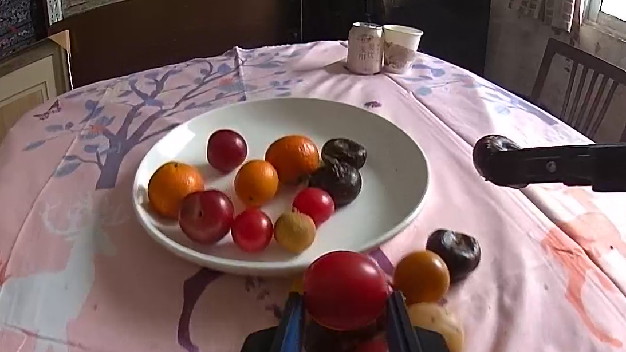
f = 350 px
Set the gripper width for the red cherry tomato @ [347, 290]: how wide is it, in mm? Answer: Something like 30 mm.
